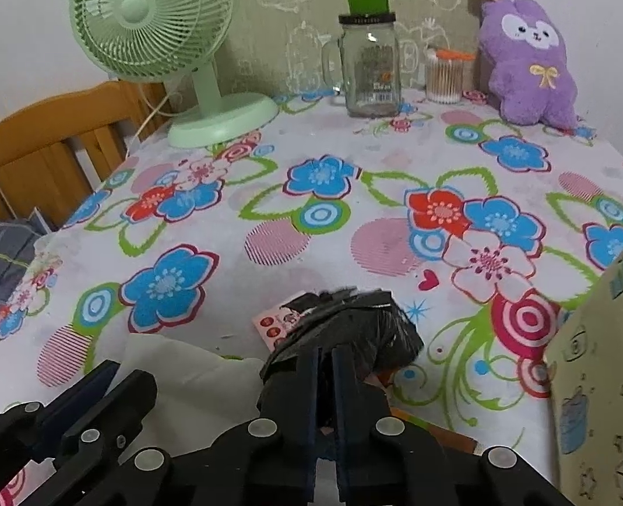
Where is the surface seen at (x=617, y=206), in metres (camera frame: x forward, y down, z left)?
(0.256, -0.049, -0.300)

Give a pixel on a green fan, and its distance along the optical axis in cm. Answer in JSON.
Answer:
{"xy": [150, 17], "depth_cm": 30.2}

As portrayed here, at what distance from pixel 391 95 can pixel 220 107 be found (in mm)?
247

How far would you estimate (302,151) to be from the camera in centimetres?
39.8

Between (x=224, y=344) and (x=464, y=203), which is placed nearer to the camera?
(x=224, y=344)

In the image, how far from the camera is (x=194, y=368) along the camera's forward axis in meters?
0.148

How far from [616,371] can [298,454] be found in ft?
0.377

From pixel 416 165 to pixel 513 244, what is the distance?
13.7 cm

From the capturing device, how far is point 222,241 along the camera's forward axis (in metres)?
0.295

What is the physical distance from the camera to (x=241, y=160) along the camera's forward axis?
40.3cm

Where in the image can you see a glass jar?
(370, 64)

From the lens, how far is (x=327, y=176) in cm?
34.8

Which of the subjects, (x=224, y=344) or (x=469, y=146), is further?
(x=469, y=146)

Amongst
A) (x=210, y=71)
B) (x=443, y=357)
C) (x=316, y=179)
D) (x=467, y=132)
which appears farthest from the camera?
(x=210, y=71)

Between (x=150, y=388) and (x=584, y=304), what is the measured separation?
192 millimetres

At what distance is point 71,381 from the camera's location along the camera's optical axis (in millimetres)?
205

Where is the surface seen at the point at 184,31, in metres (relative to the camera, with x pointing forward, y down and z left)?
(0.327, -0.248, 0.142)

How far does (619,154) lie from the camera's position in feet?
1.084

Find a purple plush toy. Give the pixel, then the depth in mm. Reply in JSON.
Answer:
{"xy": [528, 64], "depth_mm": 361}

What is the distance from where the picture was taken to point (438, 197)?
29.8cm

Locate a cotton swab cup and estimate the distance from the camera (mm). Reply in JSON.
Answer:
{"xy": [444, 80], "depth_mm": 446}

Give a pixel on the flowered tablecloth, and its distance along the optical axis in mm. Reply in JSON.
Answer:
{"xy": [383, 193], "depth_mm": 310}
